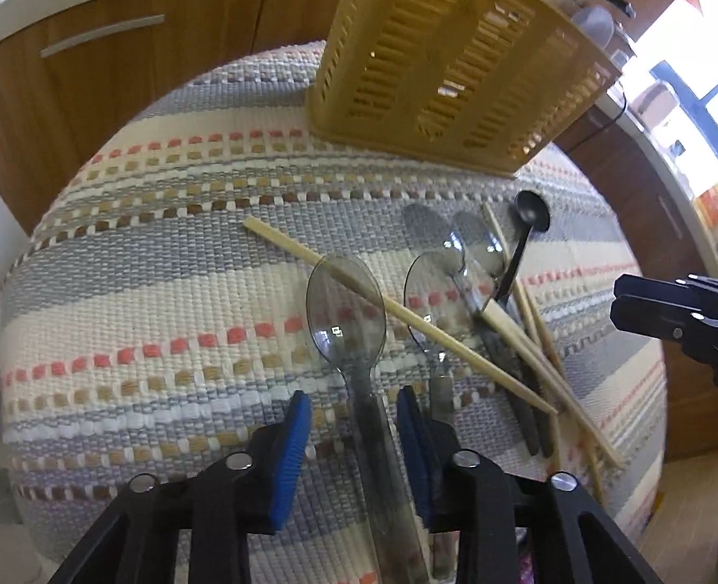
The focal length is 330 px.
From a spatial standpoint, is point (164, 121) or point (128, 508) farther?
point (164, 121)

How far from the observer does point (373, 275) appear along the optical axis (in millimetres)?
158

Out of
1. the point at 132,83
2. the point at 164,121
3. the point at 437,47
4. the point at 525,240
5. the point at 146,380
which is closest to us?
the point at 146,380

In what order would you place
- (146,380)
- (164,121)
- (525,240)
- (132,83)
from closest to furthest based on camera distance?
(146,380) < (164,121) < (525,240) < (132,83)

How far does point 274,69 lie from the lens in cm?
21.7

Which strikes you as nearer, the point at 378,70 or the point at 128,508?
the point at 128,508

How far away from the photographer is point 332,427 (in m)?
0.132

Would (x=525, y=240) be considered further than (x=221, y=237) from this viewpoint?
Yes

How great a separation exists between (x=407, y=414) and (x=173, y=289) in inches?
4.46

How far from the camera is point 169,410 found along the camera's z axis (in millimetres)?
112

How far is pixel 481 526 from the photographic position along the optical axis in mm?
48

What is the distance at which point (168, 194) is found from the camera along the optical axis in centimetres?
14.8

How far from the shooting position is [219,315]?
0.443 feet

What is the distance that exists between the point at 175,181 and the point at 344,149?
10.6cm

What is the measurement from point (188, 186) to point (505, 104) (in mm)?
199

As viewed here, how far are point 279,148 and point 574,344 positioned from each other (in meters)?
0.248

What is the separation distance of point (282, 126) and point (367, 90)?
6.2 centimetres

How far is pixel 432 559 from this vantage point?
4.64 inches

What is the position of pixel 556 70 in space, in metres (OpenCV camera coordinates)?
(0.122, -0.141, 0.142)

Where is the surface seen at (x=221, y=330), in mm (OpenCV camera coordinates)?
(-60, 16, 133)

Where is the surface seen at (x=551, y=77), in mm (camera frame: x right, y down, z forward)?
(120, -139, 148)

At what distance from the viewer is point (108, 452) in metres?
0.095

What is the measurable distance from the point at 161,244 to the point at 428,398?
15.2 cm
